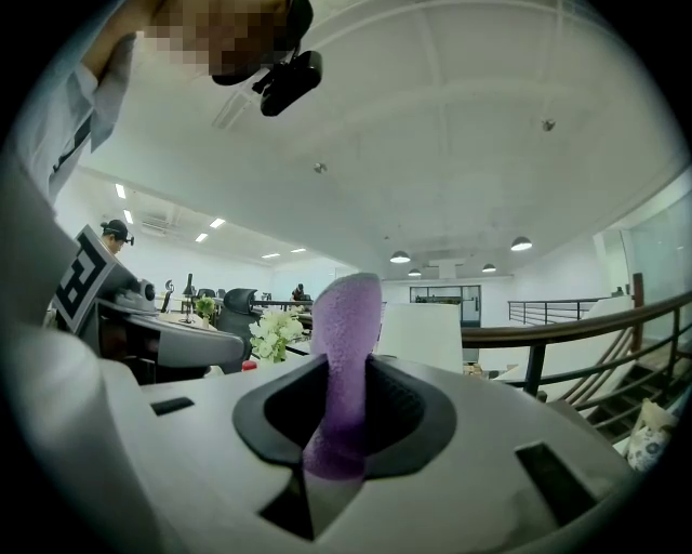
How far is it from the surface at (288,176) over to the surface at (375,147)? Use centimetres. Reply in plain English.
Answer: Taking depth into account, the surface at (288,176) and the surface at (375,147) are 164.8 centimetres apart.
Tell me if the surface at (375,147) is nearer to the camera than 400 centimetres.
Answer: yes
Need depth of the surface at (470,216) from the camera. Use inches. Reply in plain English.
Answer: The z-distance from the camera to the surface at (470,216) is 140.8 inches.
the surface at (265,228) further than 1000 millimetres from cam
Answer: yes
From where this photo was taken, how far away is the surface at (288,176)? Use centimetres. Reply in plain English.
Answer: From the viewpoint of this photo, the surface at (288,176) is 267.9 centimetres away.
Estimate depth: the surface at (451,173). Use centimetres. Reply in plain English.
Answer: Looking through the camera, the surface at (451,173) is about 255.3 centimetres away.
